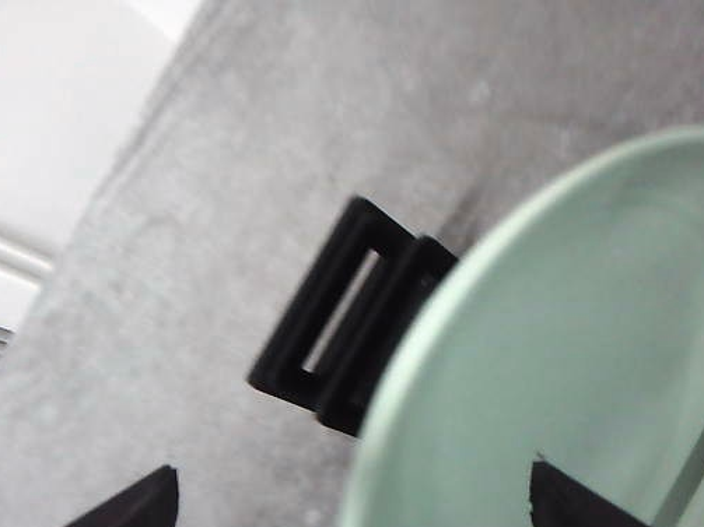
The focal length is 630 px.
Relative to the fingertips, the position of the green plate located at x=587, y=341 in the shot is higher.
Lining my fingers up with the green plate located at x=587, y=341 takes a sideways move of 0.065 metres right.
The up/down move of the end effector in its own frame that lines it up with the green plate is 0.005 metres up.
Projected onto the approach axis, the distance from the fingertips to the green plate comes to 0.062 metres.
